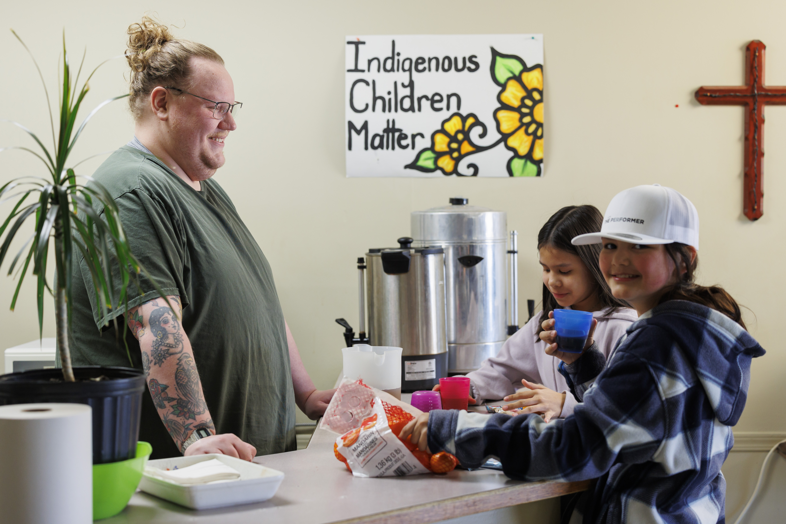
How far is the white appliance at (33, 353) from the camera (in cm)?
207.8
